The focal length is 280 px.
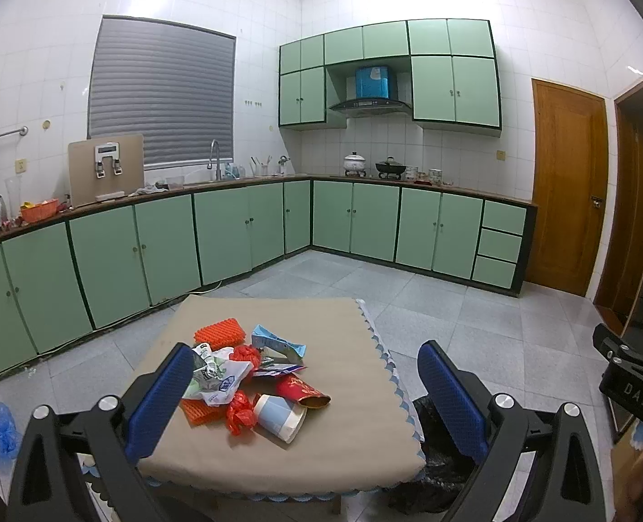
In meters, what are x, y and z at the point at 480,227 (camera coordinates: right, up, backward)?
(1.240, 0.258, -1.901)

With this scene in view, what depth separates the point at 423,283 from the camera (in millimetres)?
2153

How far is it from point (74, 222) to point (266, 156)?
209.2cm

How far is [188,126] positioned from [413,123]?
2.088 metres

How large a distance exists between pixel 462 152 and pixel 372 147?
948 millimetres

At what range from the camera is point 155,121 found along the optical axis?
1.667m

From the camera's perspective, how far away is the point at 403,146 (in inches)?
99.80

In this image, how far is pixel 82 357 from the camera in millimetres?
1021

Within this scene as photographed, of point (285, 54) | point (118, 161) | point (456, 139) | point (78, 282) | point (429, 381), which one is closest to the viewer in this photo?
point (429, 381)

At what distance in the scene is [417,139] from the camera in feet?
7.987

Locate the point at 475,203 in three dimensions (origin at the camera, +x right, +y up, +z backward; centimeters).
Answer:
(119.2, 44.2, -187.0)

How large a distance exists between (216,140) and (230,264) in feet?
3.811

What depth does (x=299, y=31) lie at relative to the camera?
2.602 m

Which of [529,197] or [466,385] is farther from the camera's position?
[529,197]

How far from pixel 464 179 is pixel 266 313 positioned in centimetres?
235.8

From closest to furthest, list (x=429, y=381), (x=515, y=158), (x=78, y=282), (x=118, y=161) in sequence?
(x=429, y=381) < (x=78, y=282) < (x=118, y=161) < (x=515, y=158)

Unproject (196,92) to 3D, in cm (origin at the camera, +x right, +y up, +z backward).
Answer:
(-104.8, 146.1, -188.6)

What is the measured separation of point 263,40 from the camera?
224.9 centimetres

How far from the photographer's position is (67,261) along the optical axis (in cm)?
100.1

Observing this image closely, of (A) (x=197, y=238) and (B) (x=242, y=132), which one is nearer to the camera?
(A) (x=197, y=238)

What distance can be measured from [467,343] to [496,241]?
3.085 ft

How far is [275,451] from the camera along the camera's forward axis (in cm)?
34.4

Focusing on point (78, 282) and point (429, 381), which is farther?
point (78, 282)
